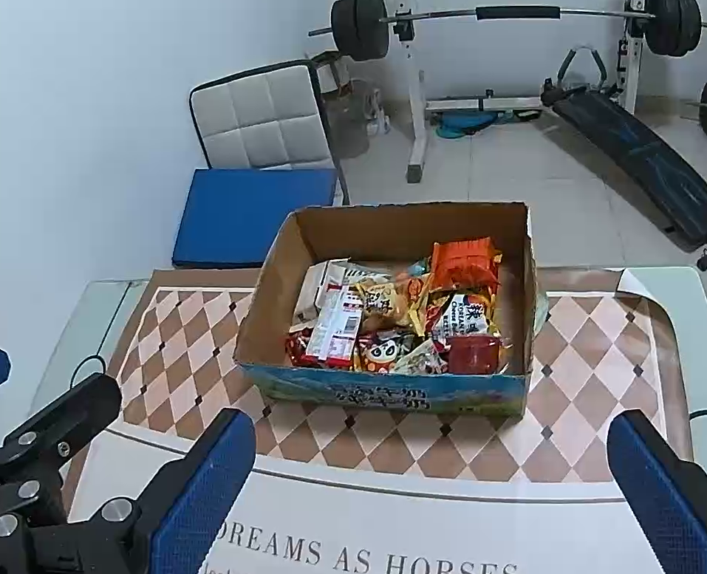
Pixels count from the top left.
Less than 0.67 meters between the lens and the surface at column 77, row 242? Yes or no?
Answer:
No.
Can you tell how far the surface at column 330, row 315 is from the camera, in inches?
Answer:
23.1
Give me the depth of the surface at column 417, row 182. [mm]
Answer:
1965
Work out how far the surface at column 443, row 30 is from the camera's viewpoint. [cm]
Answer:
186.2
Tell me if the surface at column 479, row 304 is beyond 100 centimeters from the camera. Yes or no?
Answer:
No.
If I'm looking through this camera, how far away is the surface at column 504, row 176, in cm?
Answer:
184.9
